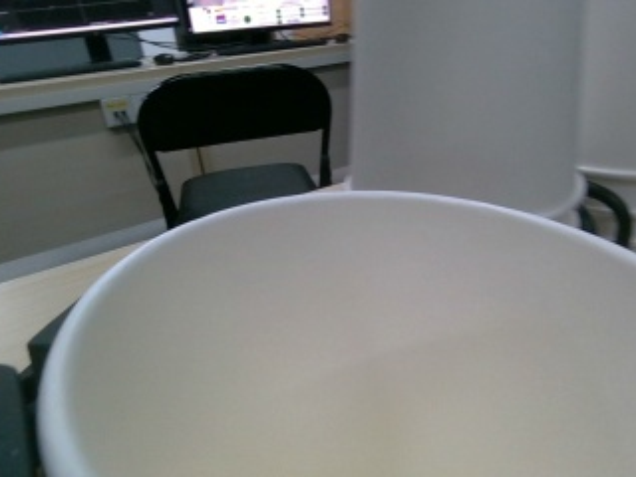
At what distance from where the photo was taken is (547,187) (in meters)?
0.13

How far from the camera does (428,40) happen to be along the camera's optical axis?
0.12 m

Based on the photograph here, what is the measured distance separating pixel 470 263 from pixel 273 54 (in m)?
1.62

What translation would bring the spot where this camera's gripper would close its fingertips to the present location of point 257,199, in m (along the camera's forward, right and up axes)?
(1.052, -0.174, 0.111)

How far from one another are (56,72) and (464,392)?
5.668 feet

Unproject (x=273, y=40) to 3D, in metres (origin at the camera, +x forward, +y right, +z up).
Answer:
(1.832, -0.189, 0.839)

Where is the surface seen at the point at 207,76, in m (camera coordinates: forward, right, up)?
(0.900, -0.228, 0.336)

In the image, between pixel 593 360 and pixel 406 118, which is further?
pixel 406 118

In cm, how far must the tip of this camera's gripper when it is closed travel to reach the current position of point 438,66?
6.2

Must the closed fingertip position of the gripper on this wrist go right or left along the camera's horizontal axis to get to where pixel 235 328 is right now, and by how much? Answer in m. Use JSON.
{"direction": "left", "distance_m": 0.029}

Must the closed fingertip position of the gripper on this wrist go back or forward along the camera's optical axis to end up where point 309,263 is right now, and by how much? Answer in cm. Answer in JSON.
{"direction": "back", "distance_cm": 1.9}

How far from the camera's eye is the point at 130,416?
0.219 ft

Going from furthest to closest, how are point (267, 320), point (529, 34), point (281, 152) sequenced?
point (281, 152) → point (529, 34) → point (267, 320)

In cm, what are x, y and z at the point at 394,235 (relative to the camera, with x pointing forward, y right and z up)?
(9.3, 1.7, 0.1)

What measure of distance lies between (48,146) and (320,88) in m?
0.88

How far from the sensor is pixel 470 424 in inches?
3.65

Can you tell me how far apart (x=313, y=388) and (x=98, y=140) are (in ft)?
4.86

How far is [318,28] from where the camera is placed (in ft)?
6.40

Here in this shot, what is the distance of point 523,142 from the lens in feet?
0.41

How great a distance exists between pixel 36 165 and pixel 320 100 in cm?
91.7

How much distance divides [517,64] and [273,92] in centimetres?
89.1

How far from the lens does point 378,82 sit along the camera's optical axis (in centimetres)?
13.5

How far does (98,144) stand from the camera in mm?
1369

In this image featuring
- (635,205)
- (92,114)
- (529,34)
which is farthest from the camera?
(92,114)

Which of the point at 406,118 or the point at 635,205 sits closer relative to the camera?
the point at 406,118

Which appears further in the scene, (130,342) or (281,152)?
(281,152)

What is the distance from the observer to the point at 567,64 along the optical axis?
125mm
